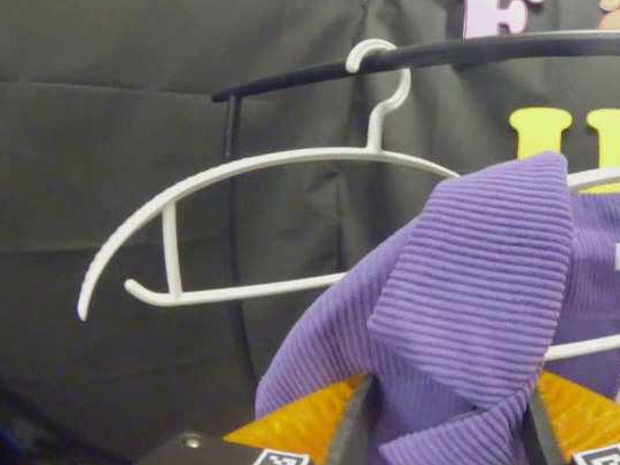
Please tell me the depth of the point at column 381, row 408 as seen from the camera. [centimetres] 13.1
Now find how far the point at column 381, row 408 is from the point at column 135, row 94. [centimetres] 99.9
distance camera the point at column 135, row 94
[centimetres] 84.7
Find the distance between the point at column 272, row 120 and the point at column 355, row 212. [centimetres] 40.9
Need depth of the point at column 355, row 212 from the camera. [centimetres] 111.5
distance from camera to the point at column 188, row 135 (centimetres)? 94.2
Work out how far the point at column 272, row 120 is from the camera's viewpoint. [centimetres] 106.8
